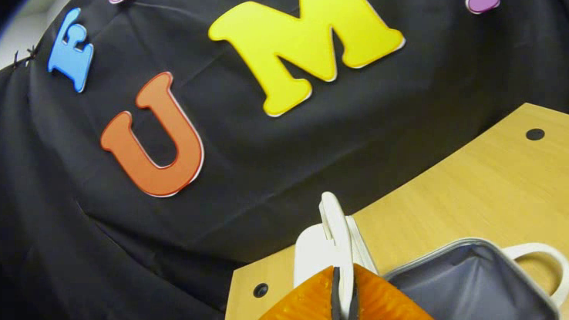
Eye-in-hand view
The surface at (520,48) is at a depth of 365 mm.
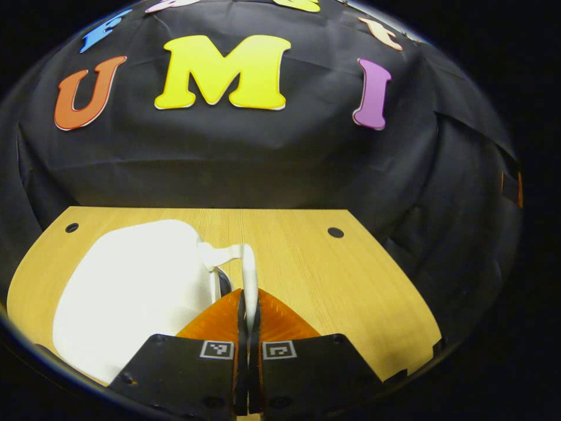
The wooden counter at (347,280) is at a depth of 389 mm.
